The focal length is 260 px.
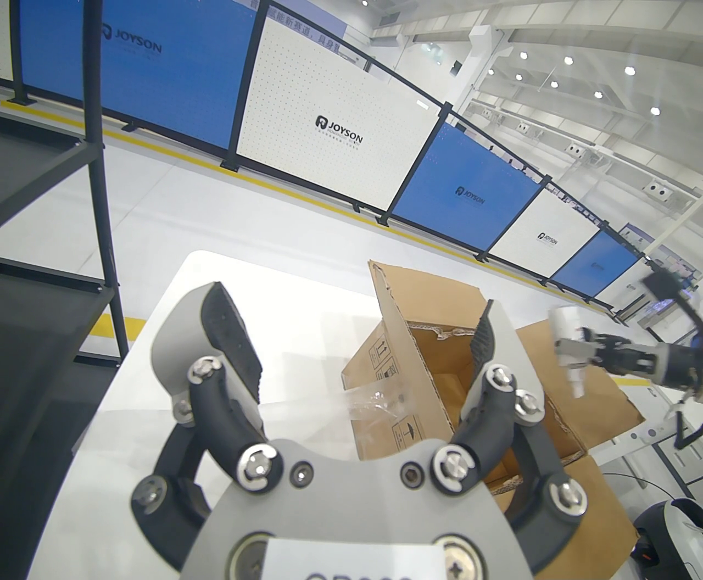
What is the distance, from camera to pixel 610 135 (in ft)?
14.438

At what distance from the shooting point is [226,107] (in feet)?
6.168

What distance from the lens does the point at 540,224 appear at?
2.875 m

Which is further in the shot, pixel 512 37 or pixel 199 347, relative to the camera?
pixel 512 37

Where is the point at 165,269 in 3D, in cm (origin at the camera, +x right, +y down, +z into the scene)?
(-90.7, -10.2, 121.9)

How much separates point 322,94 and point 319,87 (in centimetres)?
5.0

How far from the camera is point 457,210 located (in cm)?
267.7

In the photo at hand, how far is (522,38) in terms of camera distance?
425.5cm

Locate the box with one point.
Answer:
[422, 358]

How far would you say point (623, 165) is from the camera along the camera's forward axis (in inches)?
162.92

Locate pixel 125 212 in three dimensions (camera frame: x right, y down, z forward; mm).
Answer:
(-1244, -424, 1351)

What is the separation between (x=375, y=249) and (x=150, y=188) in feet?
5.385

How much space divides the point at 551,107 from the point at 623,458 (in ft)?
20.777

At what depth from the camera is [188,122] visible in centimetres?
191.6

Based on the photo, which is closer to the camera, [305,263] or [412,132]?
[305,263]

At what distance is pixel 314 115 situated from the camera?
1979 mm

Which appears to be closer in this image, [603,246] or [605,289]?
[603,246]

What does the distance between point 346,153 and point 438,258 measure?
1.364m
